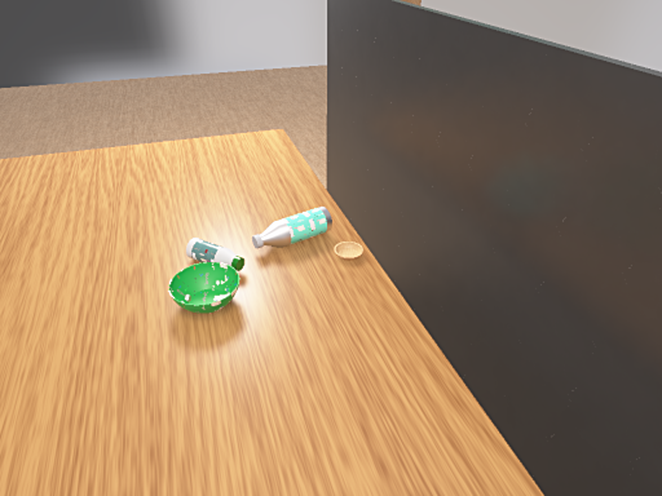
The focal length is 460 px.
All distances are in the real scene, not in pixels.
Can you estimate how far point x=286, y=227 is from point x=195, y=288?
23.8 cm.
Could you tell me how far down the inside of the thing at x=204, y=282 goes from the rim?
4.6 cm.
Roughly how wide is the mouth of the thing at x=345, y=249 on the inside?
5.8 cm.
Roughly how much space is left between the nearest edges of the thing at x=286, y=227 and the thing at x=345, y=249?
5.6 cm.
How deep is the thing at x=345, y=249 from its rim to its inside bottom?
1.2 cm.
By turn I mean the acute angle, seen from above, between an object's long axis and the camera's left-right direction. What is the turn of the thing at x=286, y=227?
34 deg.
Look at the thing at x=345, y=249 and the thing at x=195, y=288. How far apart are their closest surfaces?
22.9 cm.
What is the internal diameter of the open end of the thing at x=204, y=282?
12.9 cm.
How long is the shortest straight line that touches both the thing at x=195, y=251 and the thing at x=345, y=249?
19.7 cm.
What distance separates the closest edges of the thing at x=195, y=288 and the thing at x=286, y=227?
10.7 cm.
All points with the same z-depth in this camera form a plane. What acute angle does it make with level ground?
56 deg.
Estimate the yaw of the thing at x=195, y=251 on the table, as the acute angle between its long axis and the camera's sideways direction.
28 deg.
